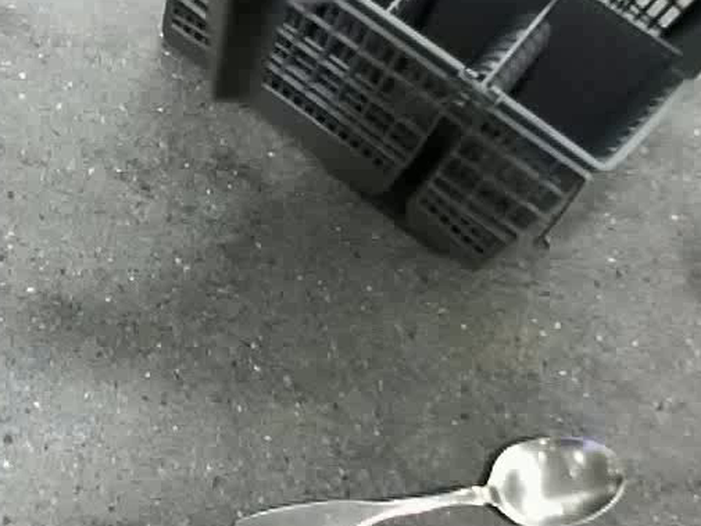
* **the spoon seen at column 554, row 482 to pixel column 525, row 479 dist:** 1.3 cm.
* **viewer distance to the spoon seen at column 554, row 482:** 48.7 cm.
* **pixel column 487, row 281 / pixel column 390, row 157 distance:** 8.3 cm.
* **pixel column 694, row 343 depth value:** 54.3 cm.
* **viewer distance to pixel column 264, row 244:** 49.7 cm.
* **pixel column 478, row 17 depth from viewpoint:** 49.3 cm.
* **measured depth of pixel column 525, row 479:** 48.3 cm.
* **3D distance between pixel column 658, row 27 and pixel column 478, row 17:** 9.1 cm.
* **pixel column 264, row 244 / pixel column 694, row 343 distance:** 21.3 cm.
